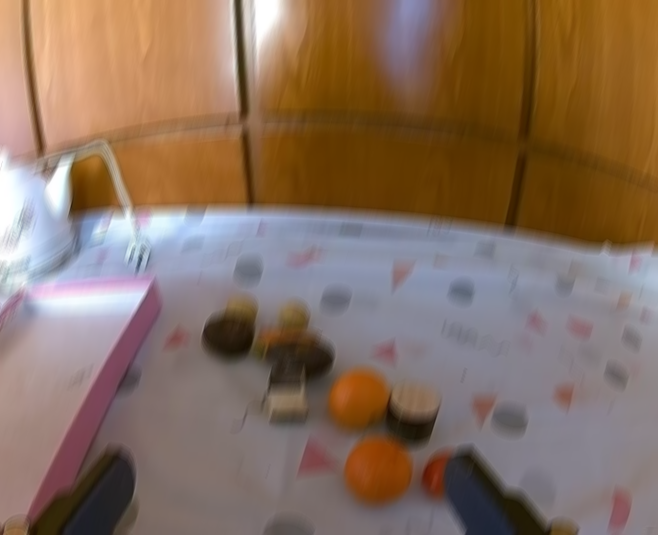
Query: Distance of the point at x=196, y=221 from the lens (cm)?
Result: 51.8 centimeters.
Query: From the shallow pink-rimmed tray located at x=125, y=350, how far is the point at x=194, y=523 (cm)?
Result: 15.8 centimeters.
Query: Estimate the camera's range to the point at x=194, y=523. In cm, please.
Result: 16.2 centimeters.
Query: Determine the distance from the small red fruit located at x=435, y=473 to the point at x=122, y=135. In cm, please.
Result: 59.4 centimeters.
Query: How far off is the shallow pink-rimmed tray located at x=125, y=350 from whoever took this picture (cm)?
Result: 26.7 centimeters.
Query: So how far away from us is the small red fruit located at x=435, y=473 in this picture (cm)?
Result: 18.9 centimeters.
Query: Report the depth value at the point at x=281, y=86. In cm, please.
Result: 47.1 centimeters.
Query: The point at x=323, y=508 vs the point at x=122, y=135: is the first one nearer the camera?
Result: Yes.
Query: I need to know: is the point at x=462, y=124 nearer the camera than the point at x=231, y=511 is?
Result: No.
